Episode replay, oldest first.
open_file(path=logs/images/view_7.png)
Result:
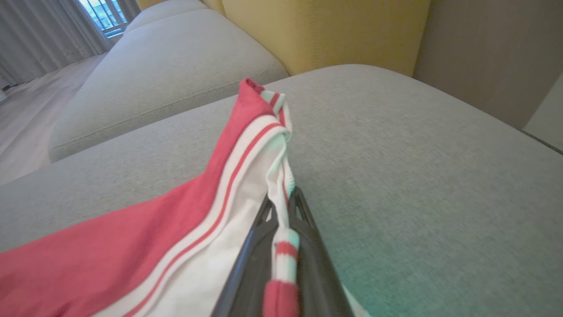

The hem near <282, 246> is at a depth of 69 mm.
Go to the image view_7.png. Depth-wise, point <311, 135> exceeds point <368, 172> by 41 mm.
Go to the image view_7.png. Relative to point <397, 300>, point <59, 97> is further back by 1655 mm.
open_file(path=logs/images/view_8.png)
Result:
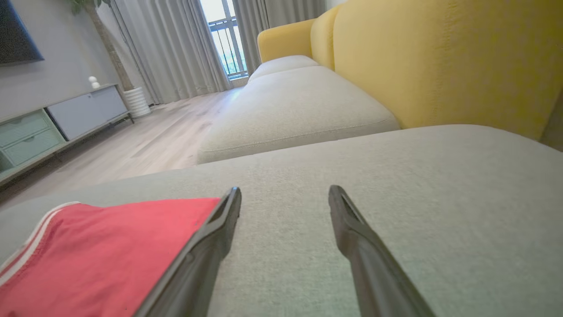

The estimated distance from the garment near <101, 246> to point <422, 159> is 373 mm.
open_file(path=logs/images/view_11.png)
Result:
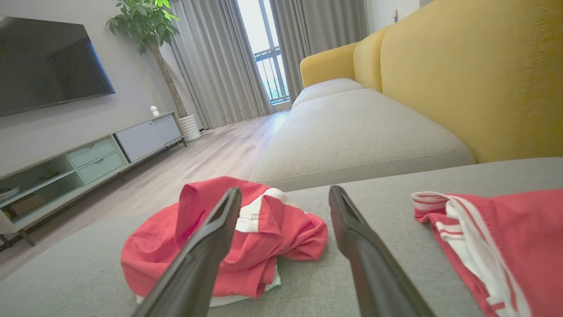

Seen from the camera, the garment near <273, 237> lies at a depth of 204 mm.
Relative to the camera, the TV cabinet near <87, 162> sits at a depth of 1792 mm.
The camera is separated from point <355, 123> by 685 mm.
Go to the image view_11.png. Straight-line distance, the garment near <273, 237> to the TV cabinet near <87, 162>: 2288 mm.
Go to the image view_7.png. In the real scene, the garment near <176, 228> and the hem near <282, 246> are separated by 102 mm, point to point.
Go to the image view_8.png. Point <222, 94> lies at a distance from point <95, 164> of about 1959 mm.
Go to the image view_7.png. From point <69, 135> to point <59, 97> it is 2094 mm.
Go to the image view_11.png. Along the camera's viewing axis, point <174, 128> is 2851 mm out.
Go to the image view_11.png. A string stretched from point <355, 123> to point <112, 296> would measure 691 mm.
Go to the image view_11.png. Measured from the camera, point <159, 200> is 1548 mm away.
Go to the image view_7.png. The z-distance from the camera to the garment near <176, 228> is 142 mm.
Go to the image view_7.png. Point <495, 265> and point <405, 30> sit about 520 mm from each other.
